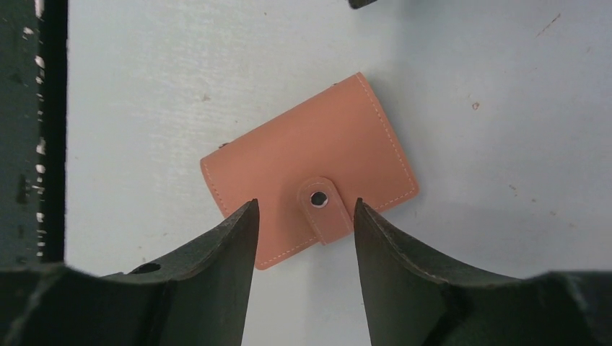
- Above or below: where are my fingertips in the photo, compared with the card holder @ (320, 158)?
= Below
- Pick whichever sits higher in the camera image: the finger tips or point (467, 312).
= The finger tips
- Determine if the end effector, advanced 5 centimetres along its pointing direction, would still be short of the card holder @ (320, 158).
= No
